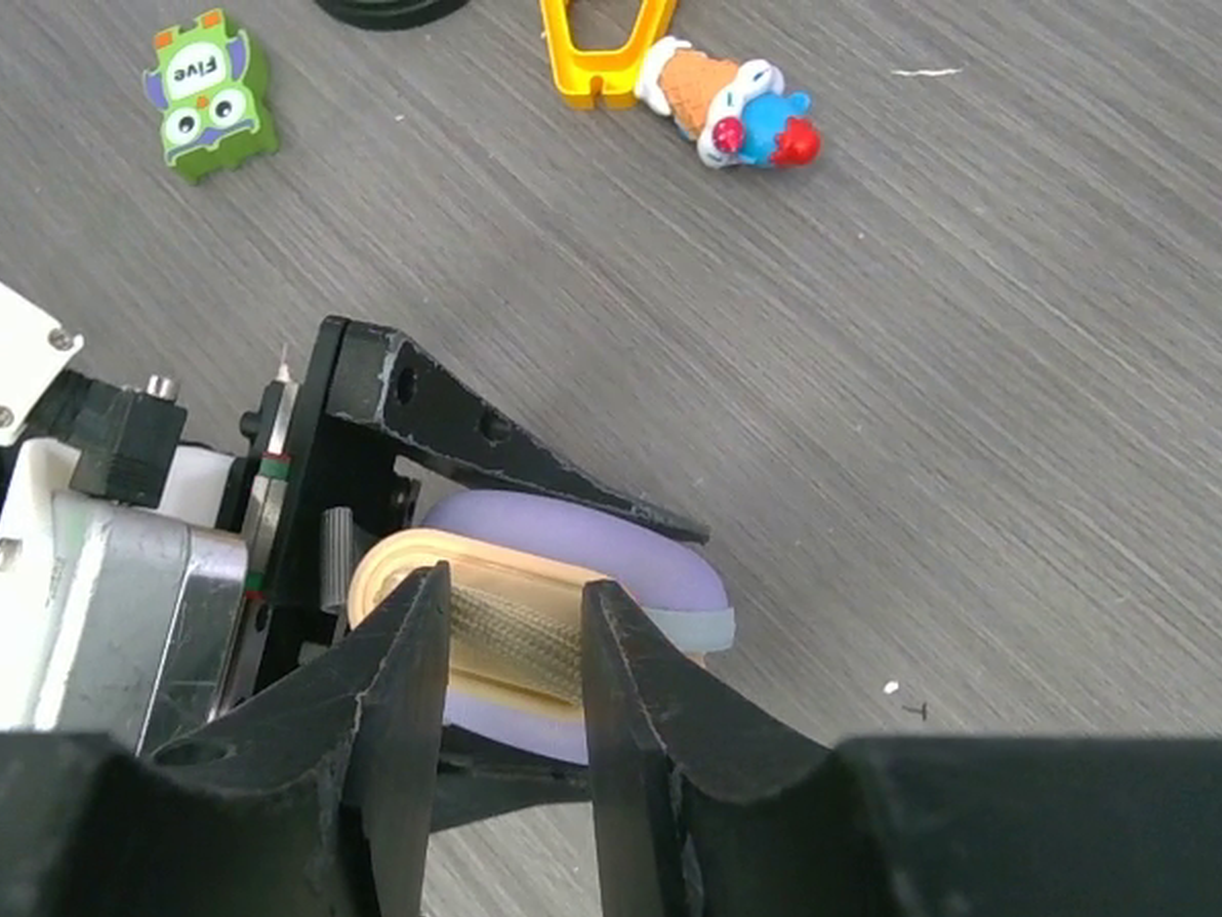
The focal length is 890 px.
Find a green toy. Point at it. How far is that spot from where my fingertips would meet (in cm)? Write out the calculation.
Where the fingertips would meet: at (511, 596), depth ~ 14.9 cm
Green toy: at (208, 81), depth ~ 39.9 cm
Ahead = object depth - fingertip depth = 39.9 - 14.9 = 25.0 cm
Right of the fingertips ~ -14.3 cm
Down from the fingertips ~ -20.4 cm
Total distance = sqrt(ahead**2 + right**2 + down**2) = sqrt(25.0**2 + (-14.3)**2 + (-20.4)**2) = 35.3 cm
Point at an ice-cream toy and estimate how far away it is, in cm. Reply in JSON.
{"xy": [726, 101], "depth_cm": 32.3}
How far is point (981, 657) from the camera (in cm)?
31.5
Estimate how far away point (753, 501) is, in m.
0.34
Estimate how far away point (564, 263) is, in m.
0.37
